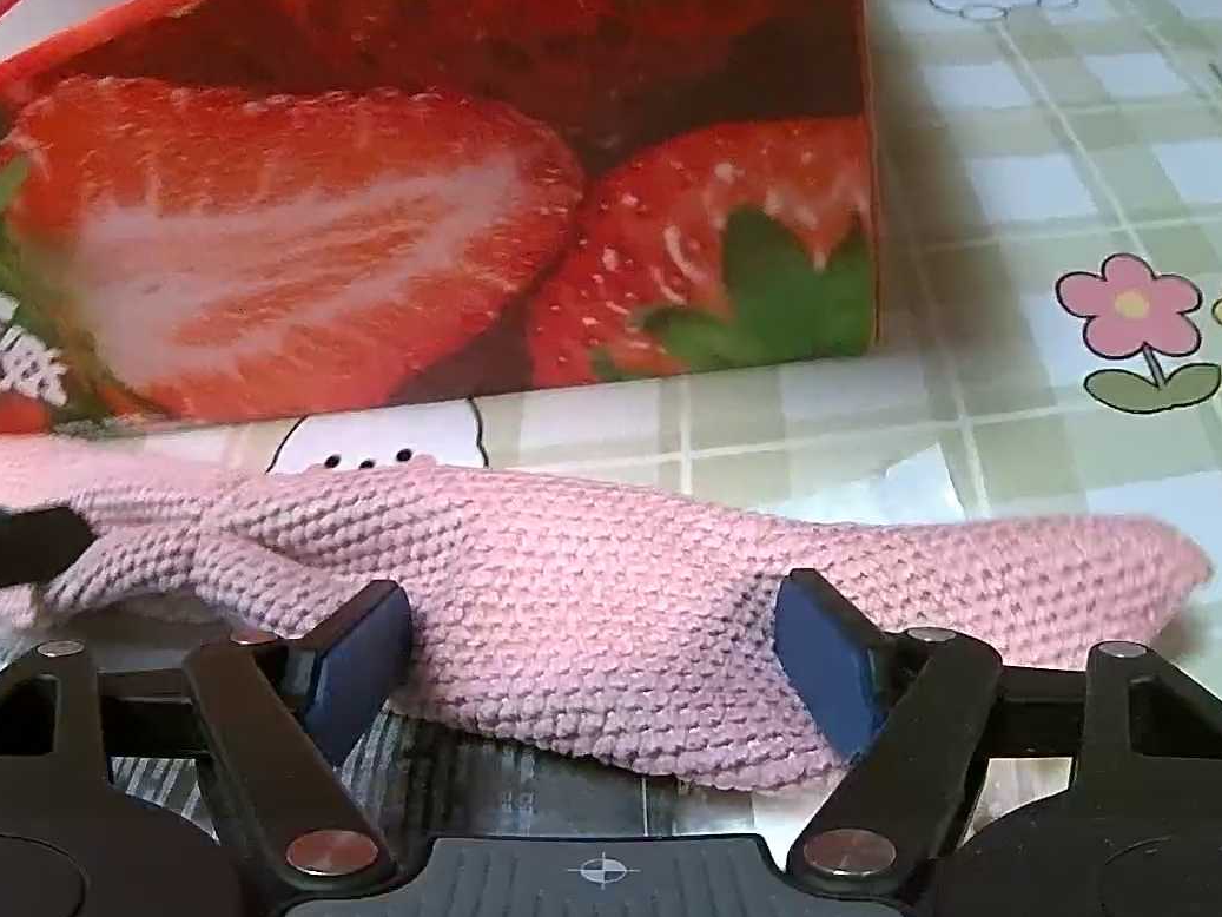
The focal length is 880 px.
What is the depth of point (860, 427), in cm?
19.7
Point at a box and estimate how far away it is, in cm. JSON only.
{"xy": [400, 154], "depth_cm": 17.4}
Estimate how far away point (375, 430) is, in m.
0.23
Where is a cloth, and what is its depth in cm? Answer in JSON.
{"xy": [635, 567], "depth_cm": 14.3}
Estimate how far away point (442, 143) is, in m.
0.17
